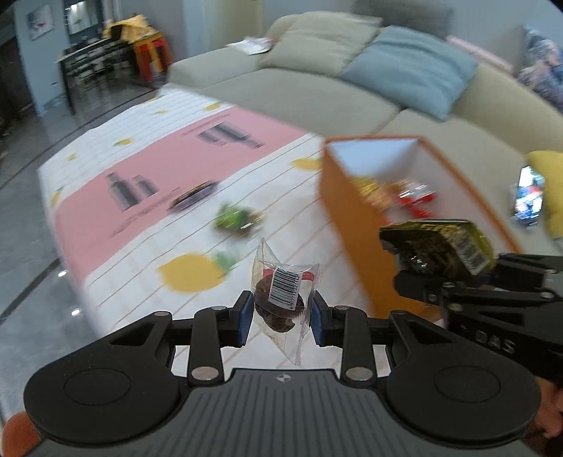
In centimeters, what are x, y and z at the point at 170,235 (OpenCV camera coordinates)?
(-19.2, 0.2, 42.0)

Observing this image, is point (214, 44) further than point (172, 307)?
Yes

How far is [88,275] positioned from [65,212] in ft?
0.78

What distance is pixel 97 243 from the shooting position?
406mm

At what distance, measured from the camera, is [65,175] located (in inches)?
22.06

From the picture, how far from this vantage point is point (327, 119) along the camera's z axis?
703 mm

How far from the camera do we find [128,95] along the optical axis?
2292 millimetres

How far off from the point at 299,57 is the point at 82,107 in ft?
9.94

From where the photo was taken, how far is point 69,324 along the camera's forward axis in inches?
26.79

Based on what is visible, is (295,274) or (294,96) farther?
(294,96)

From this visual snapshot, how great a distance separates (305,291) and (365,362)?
7.4 cm

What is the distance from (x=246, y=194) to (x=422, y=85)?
2.477 feet

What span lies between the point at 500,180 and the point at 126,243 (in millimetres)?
925

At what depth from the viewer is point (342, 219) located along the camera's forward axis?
0.40 m

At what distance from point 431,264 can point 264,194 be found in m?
0.38

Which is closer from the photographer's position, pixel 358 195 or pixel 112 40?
pixel 358 195

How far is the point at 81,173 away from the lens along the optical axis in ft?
1.83

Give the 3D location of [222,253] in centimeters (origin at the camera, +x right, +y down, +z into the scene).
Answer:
(-9.3, 2.9, 40.0)

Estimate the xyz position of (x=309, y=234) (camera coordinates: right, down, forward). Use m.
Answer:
(0.043, 0.000, 0.426)

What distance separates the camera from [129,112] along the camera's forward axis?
80.1 cm

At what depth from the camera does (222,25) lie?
206.0cm

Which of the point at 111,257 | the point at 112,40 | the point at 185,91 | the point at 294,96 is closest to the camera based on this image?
the point at 111,257

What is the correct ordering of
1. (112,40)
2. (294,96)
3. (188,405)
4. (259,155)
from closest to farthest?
1. (188,405)
2. (259,155)
3. (294,96)
4. (112,40)
